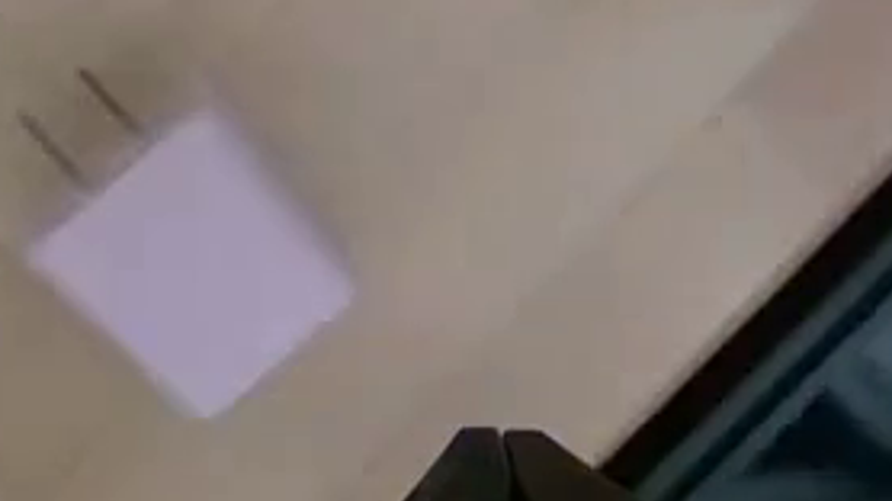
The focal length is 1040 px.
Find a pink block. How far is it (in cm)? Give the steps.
Position in the image: (194, 258)
Edges: (117, 177), (278, 365)
Apparent size = sqrt((278 - 117)^2 + (365 - 177)^2) = 248 px
True size: about 4.2 cm
Distance from the camera = focal length * true size / apparent size = 1040 * 4.2 / 248 = 17.6 cm
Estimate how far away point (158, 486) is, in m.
0.208
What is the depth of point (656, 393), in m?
0.242
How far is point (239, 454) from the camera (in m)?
0.212
